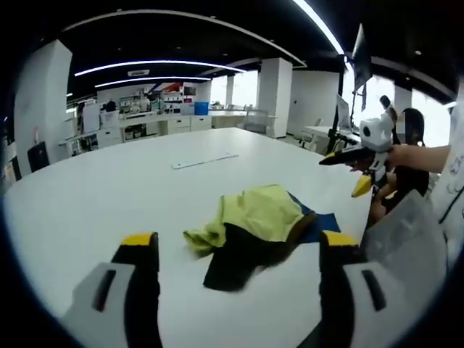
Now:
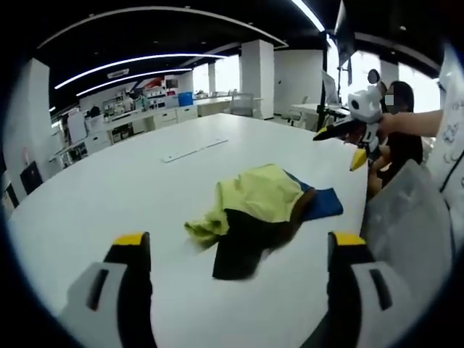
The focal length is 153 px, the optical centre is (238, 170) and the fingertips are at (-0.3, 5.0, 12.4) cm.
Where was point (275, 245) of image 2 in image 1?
[269, 263]
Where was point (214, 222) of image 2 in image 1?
[212, 233]
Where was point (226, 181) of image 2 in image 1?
[230, 196]
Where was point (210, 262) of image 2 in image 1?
[203, 271]
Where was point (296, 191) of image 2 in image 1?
[297, 214]
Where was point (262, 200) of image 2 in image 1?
[262, 218]
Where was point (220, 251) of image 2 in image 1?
[214, 262]
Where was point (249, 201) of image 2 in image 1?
[250, 219]
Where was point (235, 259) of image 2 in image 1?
[229, 271]
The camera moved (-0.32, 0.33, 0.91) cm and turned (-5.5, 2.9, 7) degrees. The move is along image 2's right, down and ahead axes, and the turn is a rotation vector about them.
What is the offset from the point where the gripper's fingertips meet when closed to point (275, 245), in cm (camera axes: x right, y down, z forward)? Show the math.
Match in image 1: (269, 263)
Lens distortion: too large to triangulate
Depth by eye ~ 22.9 cm
Right of the camera ~ 6.3 cm
Down from the camera ~ 12.4 cm
Offset = (right, down, depth) - fingertips = (6.3, 12.4, 22.9) - (-0.3, 5.0, 12.4) = (6.6, 7.4, 10.5) cm
Between the fingers? no
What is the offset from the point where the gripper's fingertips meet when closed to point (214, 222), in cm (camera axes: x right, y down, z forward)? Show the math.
Match in image 1: (212, 233)
Lens distortion: small
Without the rotation = (212, 233) rotated by (5.5, -2.9, -7) degrees = (212, 220)
Disparity in x = 212 - 214 = -2 px, too small to triangulate
Depth by eye ~ 23.9 cm
Right of the camera ~ -4.0 cm
Down from the camera ~ 8.4 cm
Offset = (right, down, depth) - fingertips = (-4.0, 8.4, 23.9) - (-0.3, 5.0, 12.4) = (-3.7, 3.4, 11.5) cm
Between the fingers? no
